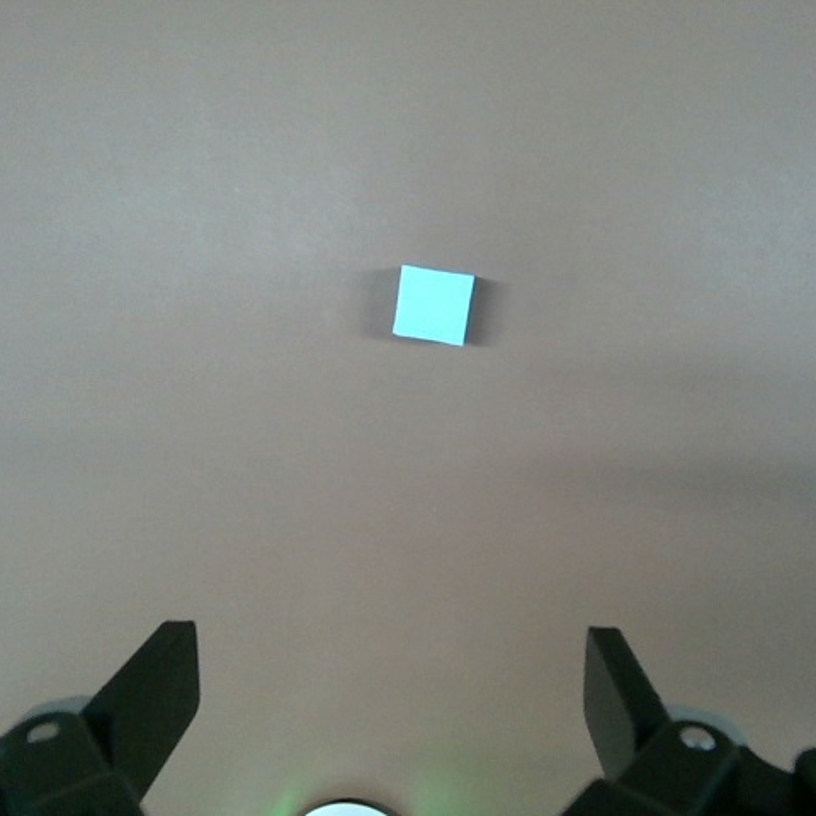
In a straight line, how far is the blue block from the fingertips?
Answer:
0.418 metres
